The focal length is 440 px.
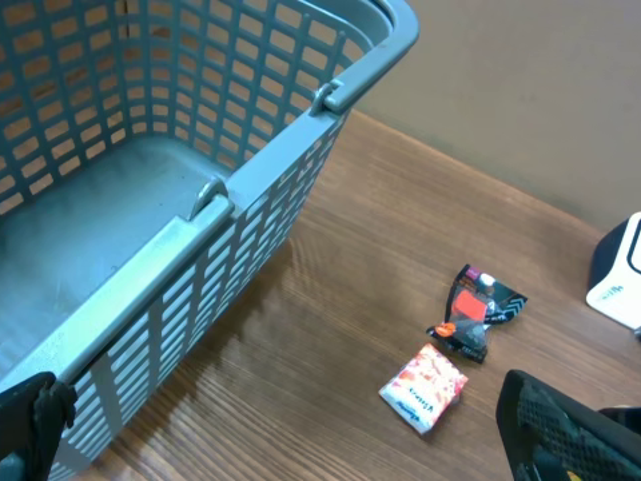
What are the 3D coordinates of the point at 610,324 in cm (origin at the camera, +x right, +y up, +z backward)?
(36.4, -10.5, -57.5)

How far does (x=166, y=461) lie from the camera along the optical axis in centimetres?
34.8

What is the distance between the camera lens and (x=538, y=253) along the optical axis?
62.2 centimetres

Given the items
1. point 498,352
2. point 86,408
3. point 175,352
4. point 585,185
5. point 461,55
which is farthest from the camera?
point 585,185

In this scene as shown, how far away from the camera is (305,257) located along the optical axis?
1.687 ft

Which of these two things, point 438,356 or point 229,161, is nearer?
point 438,356

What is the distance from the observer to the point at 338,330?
18.35 inches

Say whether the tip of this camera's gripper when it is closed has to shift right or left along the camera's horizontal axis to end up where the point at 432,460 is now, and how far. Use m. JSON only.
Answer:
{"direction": "right", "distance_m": 0.112}

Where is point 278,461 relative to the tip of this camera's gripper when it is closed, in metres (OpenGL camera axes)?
(-0.027, -0.158, -0.278)

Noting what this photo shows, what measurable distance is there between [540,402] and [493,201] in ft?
2.061

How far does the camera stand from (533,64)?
0.594m

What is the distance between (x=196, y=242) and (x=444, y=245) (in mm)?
479

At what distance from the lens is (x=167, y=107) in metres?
0.501

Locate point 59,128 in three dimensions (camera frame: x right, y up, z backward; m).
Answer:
(-0.269, 0.115, -0.422)

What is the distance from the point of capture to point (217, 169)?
1.710 feet

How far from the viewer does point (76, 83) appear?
1.341 ft

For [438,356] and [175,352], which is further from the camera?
[438,356]

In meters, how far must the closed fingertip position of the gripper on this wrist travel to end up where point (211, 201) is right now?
0.089

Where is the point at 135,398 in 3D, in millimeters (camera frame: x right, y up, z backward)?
(-122, -105, -276)

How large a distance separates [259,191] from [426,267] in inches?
16.03

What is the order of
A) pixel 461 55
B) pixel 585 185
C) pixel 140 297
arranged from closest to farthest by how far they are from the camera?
pixel 140 297
pixel 461 55
pixel 585 185

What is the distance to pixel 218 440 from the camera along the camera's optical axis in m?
0.369

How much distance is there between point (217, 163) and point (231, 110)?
0.074 metres

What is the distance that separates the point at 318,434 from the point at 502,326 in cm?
26.4

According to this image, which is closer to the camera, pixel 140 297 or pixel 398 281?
pixel 140 297

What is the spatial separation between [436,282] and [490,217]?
168 millimetres

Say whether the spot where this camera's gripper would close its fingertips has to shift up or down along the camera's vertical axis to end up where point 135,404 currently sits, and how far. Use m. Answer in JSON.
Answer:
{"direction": "down", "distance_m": 0.079}
